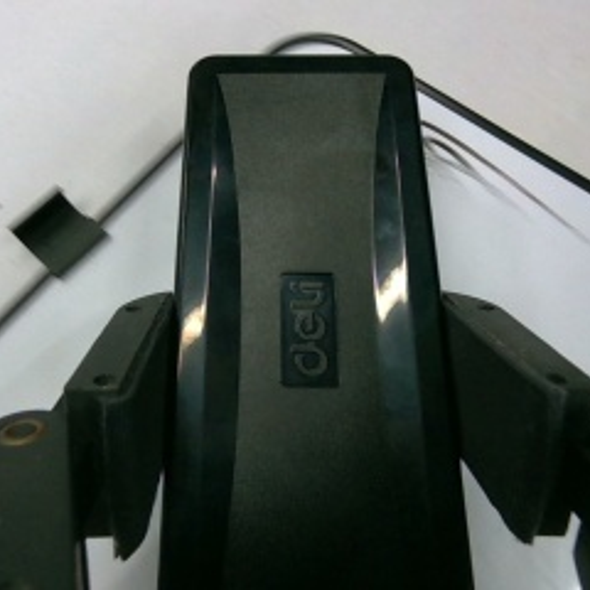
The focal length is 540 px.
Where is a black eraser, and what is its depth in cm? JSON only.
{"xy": [306, 333], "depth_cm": 8.4}
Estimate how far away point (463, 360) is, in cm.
8.1
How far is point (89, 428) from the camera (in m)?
0.07
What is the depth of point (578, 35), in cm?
16.3
